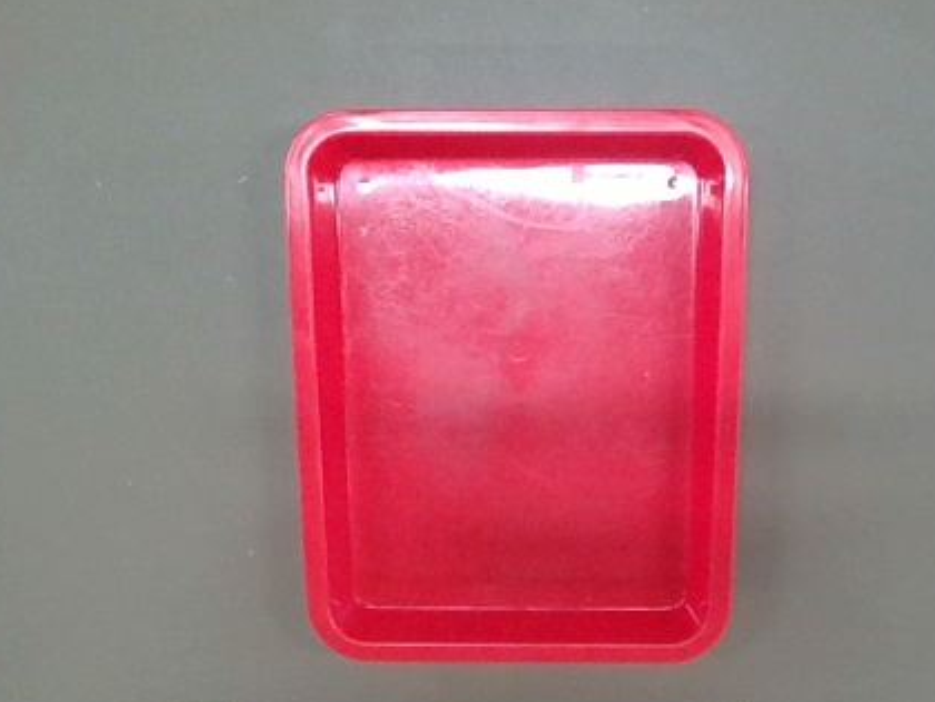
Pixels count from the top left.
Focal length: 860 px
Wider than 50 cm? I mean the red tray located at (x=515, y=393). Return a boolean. false
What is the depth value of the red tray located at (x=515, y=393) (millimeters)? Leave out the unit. 541
